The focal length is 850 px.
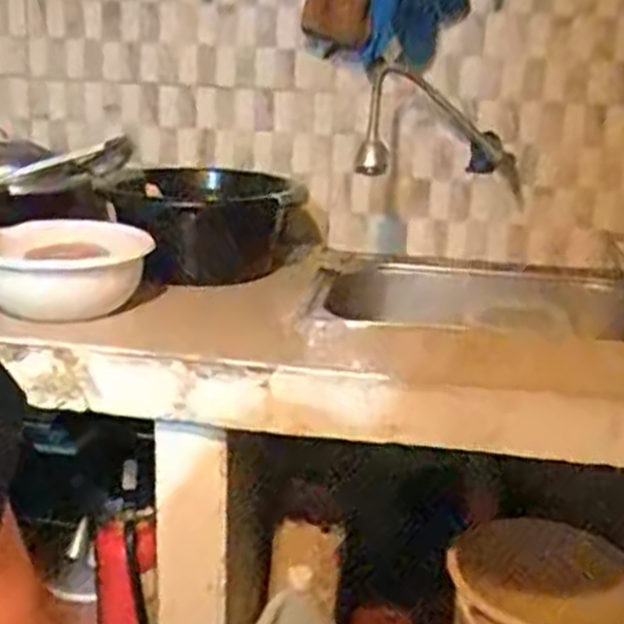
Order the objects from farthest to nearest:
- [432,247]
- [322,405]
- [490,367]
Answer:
[432,247], [490,367], [322,405]

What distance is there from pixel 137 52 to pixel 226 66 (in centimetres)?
19.1

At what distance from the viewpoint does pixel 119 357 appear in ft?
3.725

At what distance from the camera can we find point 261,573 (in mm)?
1377

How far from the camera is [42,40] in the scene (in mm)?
1695

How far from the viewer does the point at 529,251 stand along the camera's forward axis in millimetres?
1637

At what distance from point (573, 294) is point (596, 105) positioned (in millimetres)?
407

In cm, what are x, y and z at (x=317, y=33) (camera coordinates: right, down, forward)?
(1.2, -55.9, 168.2)

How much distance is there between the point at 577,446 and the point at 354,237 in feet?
2.450

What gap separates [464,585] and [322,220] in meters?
0.731

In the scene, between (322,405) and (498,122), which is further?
(498,122)

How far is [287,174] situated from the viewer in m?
1.666

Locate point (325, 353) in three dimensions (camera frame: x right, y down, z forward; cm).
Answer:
(2.6, 8.1, 166.1)

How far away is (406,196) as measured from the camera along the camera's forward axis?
1.703 metres

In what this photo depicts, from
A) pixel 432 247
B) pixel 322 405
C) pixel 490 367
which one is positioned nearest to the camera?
pixel 322 405

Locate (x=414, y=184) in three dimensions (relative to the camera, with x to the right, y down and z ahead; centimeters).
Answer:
(20.6, -25.5, 169.6)

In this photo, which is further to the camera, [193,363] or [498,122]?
[498,122]

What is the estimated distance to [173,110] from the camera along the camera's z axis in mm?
1667

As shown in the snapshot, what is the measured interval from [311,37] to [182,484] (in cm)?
94.9

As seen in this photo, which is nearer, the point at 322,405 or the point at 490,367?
the point at 322,405

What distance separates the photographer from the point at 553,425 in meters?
1.029

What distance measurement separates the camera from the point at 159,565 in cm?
124.6

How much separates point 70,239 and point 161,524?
0.506 meters
